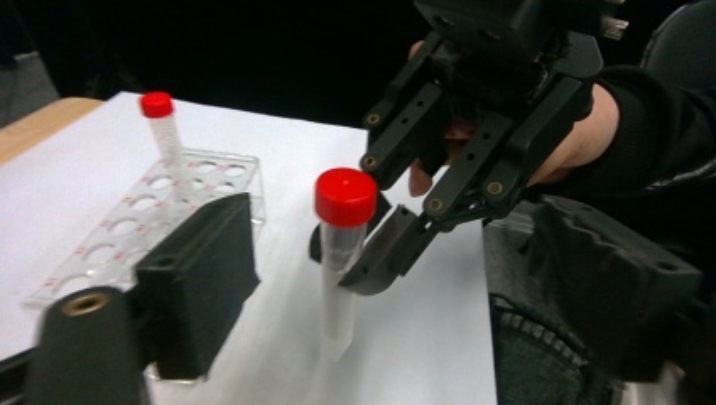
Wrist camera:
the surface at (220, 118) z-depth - 48.2 centimeters.
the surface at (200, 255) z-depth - 7.0 centimeters.
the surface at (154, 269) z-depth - 6.5 centimeters.
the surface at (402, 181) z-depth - 40.9 centimeters.
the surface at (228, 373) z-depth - 24.0 centimeters.
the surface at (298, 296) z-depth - 28.9 centimeters.
